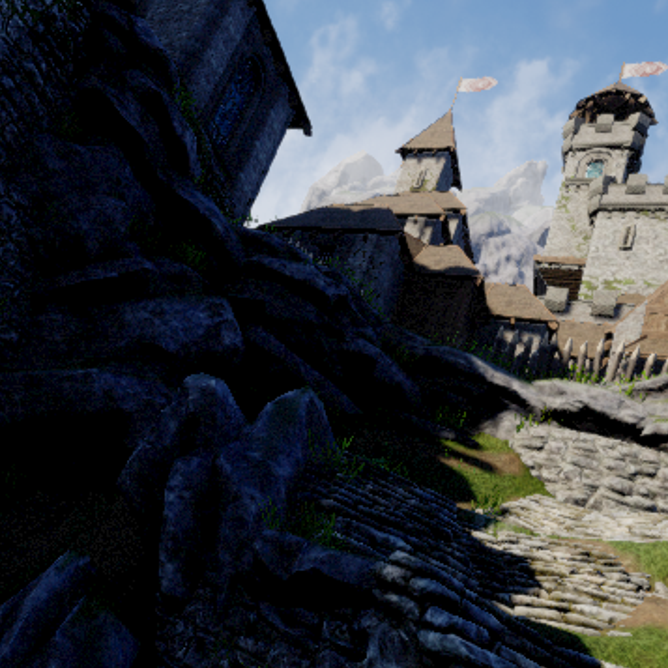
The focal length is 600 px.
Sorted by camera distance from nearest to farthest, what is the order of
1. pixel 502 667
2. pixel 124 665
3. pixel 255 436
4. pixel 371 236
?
1. pixel 502 667
2. pixel 124 665
3. pixel 255 436
4. pixel 371 236

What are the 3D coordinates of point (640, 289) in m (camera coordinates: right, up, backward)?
(23.18, 3.24, -52.07)

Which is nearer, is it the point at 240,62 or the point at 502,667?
the point at 502,667

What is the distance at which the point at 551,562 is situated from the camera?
9.63 metres

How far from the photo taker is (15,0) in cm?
1267

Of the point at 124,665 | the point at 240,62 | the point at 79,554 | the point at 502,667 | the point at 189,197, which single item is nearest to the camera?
the point at 502,667

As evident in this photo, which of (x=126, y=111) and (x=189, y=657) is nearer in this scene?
(x=189, y=657)

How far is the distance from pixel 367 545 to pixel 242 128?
1684 centimetres

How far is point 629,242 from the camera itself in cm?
5427

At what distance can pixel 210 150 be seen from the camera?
19060 millimetres

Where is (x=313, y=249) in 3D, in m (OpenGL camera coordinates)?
(-1.22, 3.87, -28.58)

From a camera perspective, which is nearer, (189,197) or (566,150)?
(189,197)

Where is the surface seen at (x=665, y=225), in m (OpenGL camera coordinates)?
(25.84, 8.46, -54.49)

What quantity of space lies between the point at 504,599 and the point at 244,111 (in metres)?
18.5

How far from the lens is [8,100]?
41.4 feet

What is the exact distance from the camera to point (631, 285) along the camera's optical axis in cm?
5245

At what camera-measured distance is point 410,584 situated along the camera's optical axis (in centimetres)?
545

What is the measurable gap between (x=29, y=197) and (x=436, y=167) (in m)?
36.5

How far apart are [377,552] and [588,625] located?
8.79 feet

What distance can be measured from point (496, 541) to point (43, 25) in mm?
14434

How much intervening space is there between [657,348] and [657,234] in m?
30.5

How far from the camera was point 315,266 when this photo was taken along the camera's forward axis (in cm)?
1840

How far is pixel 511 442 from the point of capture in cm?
1868
